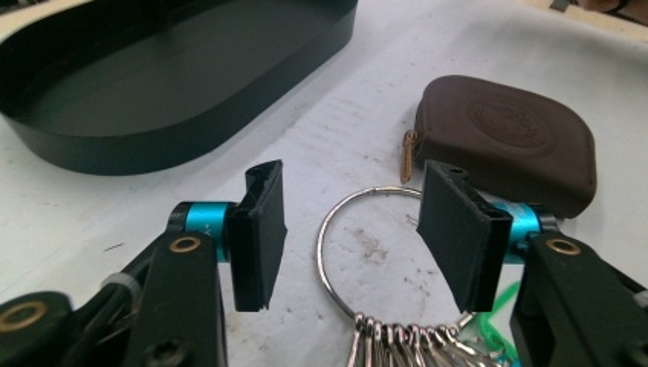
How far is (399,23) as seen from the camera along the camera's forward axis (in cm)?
33.8

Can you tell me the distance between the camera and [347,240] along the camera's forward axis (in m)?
0.17

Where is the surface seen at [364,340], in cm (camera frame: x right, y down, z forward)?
(1.7, 6.8, 14.2)

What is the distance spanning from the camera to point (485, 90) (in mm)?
224

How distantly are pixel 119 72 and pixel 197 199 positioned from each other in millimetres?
138

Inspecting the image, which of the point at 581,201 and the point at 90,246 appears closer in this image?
the point at 90,246

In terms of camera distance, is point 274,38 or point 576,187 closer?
point 576,187

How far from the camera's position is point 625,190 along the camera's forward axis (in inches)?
8.54

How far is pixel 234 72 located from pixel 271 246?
207mm

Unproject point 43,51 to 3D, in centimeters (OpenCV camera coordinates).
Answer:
(-19.5, -9.2, 22.8)

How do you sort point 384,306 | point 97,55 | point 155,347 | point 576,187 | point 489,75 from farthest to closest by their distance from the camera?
point 489,75 → point 97,55 → point 576,187 → point 384,306 → point 155,347

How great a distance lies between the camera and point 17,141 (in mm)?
195

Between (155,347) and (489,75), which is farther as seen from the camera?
(489,75)

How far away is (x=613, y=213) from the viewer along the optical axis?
0.20 m

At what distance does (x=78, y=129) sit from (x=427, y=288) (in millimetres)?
224

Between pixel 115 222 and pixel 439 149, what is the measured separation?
17.8cm

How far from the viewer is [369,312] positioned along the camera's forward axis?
151 millimetres

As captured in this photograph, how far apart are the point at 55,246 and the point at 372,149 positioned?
0.586ft

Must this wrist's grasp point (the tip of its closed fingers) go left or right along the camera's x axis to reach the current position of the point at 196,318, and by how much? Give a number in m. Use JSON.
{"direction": "left", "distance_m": 0.030}

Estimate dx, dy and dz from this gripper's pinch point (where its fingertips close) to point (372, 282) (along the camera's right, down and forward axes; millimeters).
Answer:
(14, 40, 47)

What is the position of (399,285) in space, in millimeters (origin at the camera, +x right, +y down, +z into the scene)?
(37, 49, 161)

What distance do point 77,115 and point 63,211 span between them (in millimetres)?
76

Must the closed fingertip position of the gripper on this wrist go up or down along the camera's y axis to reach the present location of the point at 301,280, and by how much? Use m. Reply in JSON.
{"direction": "down", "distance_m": 0.039}

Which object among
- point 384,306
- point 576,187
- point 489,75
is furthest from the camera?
point 489,75

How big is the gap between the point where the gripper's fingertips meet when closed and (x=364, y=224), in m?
0.07

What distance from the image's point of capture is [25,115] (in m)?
0.21

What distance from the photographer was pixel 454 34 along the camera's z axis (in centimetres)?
33.5
